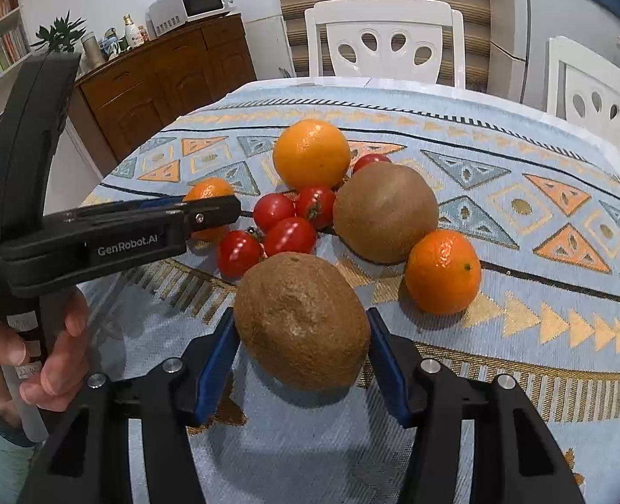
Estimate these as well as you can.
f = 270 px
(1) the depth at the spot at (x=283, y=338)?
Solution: approx. 9.0 centimeters
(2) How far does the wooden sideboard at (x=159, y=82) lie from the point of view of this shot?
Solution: approx. 94.9 centimeters
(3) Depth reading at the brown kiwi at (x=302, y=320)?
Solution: approx. 9.1 centimeters
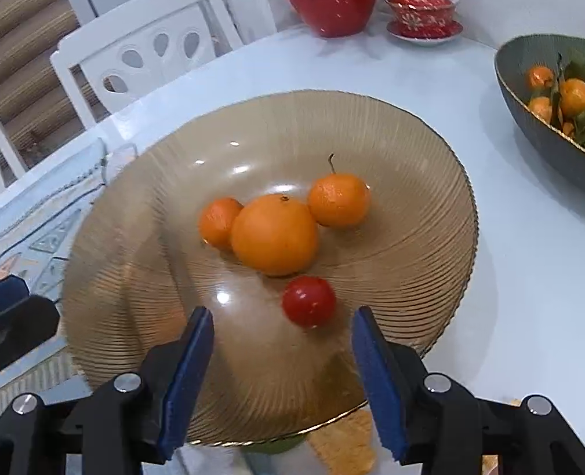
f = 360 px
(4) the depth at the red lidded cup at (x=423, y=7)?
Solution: approx. 39.3 centimeters
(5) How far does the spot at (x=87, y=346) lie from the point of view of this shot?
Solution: approx. 18.5 centimeters
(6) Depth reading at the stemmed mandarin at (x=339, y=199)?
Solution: approx. 23.7 centimeters
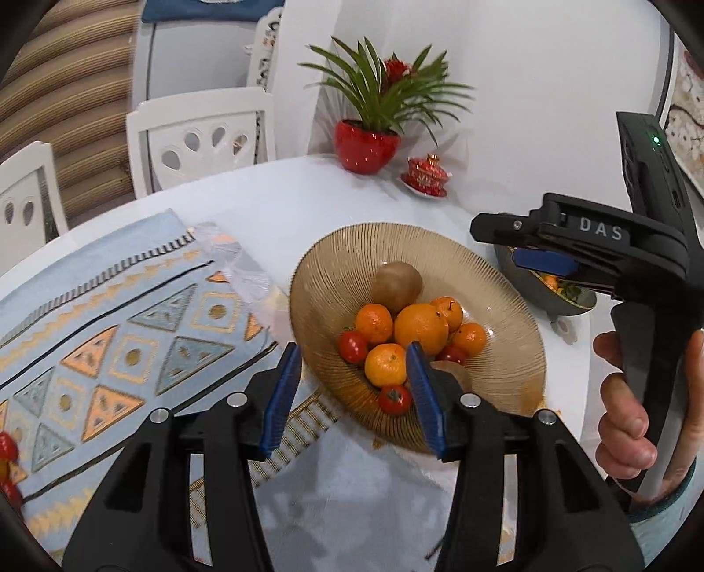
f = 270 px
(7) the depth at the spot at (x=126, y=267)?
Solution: approx. 24.6 centimeters
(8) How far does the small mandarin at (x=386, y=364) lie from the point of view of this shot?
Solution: approx. 23.4 centimeters
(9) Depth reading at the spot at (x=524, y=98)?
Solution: approx. 39.9 centimeters
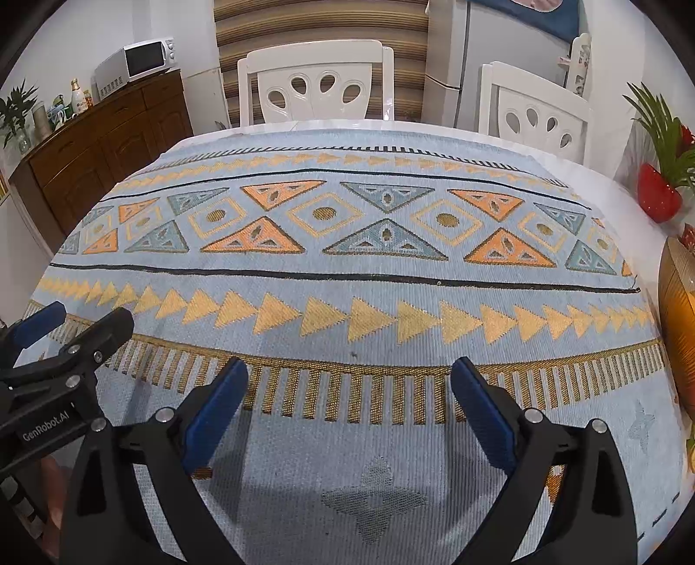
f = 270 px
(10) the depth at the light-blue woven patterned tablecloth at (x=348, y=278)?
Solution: approx. 16.9 centimeters
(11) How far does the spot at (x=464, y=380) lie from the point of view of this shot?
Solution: approx. 9.5 centimeters
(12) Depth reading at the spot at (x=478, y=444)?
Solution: approx. 10.3 centimeters
